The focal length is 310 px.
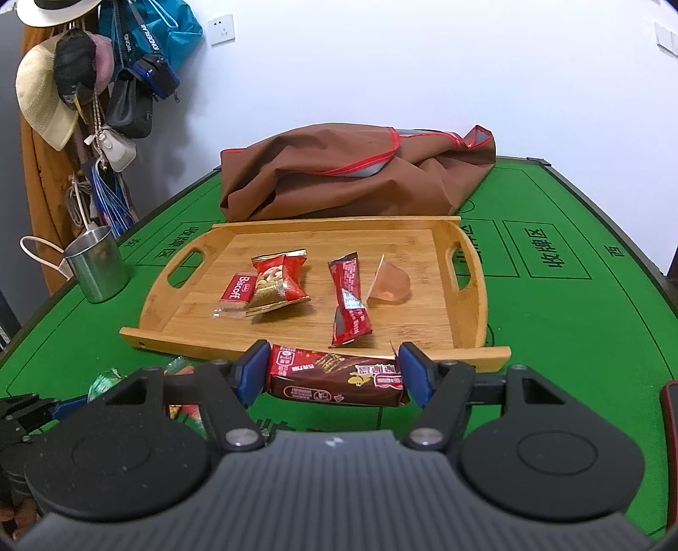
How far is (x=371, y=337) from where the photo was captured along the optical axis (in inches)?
10.88

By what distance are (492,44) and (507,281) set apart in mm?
693

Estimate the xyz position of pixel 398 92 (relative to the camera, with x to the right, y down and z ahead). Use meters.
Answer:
(0.170, -0.475, 0.740)

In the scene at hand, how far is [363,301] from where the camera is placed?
1.040ft

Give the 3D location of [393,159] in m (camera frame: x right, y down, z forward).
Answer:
(0.086, -0.162, 0.438)

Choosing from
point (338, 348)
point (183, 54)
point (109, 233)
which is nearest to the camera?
point (338, 348)

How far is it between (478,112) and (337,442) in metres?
0.894

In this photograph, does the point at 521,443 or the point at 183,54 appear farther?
the point at 183,54

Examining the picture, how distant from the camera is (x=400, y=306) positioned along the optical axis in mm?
306

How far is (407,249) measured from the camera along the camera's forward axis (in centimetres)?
39.1

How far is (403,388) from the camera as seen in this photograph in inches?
4.77

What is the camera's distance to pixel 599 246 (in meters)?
0.363

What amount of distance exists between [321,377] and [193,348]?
0.193 m

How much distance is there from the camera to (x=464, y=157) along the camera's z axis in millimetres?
643

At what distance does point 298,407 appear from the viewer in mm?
233

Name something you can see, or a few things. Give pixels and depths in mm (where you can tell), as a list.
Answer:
- jelly cup (392, 284): 298 mm
- wooden tray (466, 356)
- brown chocolate bar (335, 377): 123 mm
- Biscoff biscuit (235, 295): 336 mm
- green table (551, 339): 248 mm

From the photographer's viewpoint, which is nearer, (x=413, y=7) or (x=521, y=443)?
(x=521, y=443)

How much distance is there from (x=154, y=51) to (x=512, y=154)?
1.000 metres
